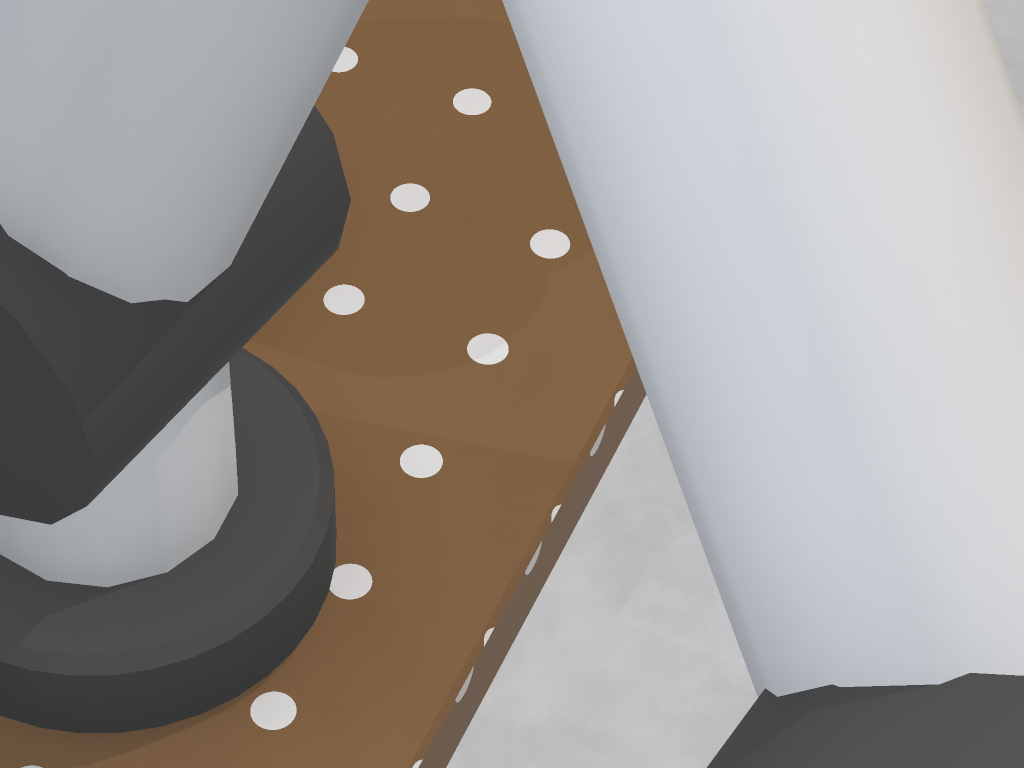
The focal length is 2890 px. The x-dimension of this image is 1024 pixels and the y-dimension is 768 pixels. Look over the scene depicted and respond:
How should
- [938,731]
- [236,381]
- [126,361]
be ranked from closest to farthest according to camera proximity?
[938,731]
[126,361]
[236,381]

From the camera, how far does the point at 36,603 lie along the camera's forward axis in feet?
2.532

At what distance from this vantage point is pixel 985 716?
1.476 feet

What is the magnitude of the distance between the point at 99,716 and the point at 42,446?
11.1 centimetres

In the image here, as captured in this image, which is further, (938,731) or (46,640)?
(46,640)

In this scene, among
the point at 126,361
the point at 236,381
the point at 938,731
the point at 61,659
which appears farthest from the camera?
the point at 236,381

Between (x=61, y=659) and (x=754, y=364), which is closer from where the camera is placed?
(x=754, y=364)

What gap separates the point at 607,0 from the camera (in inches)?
17.67

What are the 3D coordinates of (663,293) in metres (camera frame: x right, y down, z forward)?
(0.024, -0.014, 0.462)

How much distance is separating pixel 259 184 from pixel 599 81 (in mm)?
217

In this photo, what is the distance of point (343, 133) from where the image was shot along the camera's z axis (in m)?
0.941

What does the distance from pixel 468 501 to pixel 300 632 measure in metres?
0.071

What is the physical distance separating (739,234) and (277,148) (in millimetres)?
218

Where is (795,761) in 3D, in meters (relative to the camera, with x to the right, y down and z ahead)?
(0.044, 0.059, 0.453)

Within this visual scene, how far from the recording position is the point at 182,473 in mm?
757

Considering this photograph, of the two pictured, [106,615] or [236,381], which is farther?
[236,381]

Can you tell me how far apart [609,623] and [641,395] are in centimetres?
78.5

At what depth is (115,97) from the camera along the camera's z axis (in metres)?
0.610

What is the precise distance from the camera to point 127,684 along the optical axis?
76.6 cm

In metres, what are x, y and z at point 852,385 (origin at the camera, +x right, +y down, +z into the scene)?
(0.053, 0.000, 0.450)

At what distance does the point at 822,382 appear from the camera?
0.450 metres

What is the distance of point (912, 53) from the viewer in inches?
17.65

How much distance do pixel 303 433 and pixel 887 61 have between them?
1.276ft
